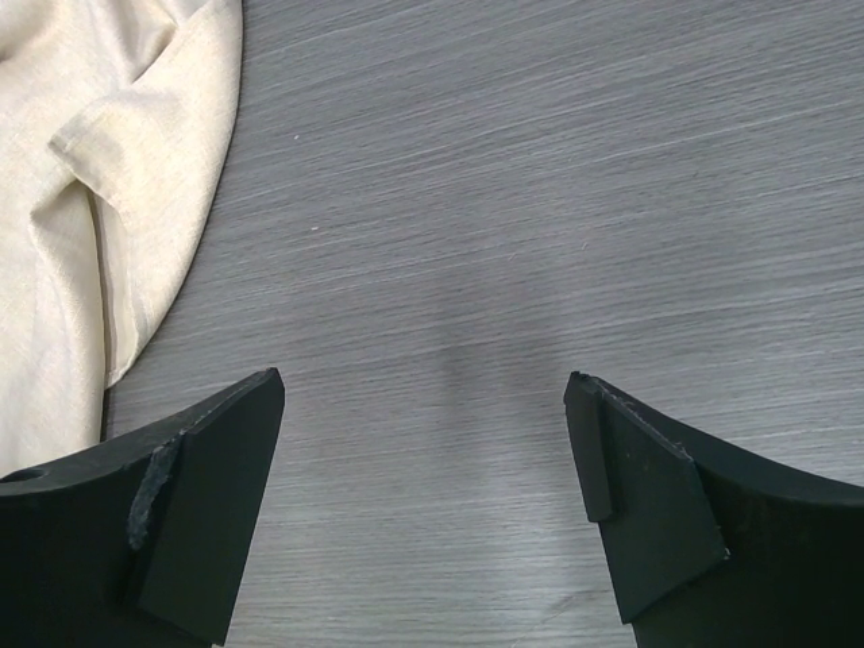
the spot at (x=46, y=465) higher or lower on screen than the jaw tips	lower
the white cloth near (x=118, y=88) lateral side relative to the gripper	left
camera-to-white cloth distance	14.8 in
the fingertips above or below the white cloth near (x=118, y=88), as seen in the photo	below
